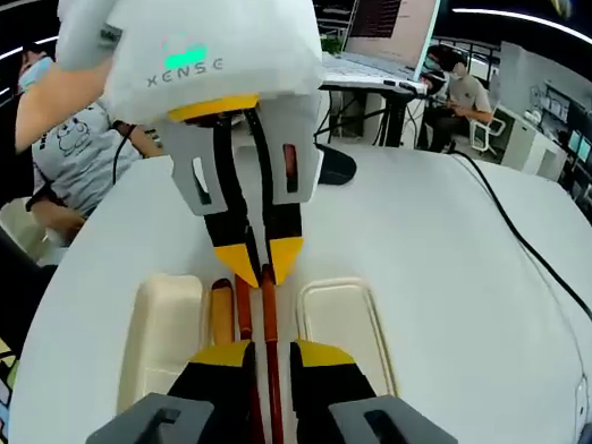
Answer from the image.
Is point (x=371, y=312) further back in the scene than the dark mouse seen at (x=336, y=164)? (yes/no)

No

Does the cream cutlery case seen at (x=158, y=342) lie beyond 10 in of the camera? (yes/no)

No

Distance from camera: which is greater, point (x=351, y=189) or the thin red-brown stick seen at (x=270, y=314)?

Point (x=351, y=189)

